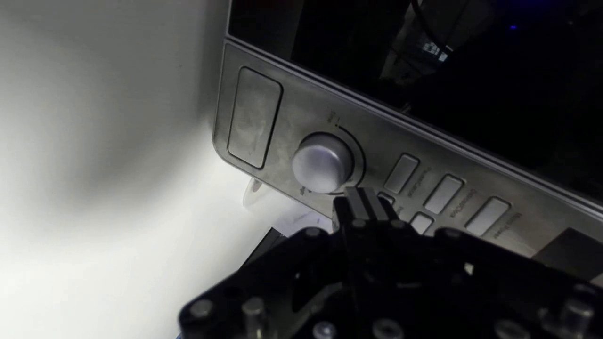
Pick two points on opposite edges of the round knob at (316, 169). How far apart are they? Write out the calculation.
Real span ≈ 3.4 cm
Edge pixels: (302, 186), (342, 142)
Span in pixels = √((342 − 302)² + (186 − 142)²) = 59 px
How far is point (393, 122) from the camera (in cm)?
16.4
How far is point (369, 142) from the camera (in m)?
0.174
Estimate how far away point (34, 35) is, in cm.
12.0
